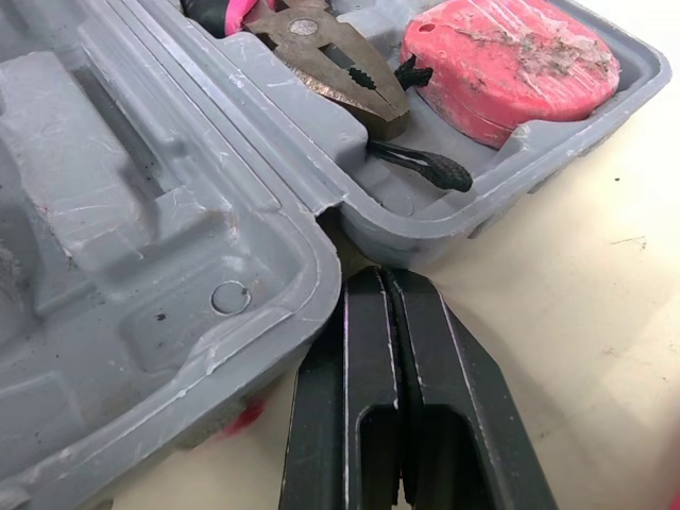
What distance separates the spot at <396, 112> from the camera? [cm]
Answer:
10.4 cm
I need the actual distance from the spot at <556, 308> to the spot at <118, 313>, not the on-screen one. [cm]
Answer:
9.8 cm
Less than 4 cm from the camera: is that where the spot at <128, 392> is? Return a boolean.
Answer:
false
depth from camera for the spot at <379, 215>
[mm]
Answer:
79 mm
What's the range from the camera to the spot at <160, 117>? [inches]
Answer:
4.0 in
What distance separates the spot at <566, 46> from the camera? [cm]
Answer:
11.4 cm
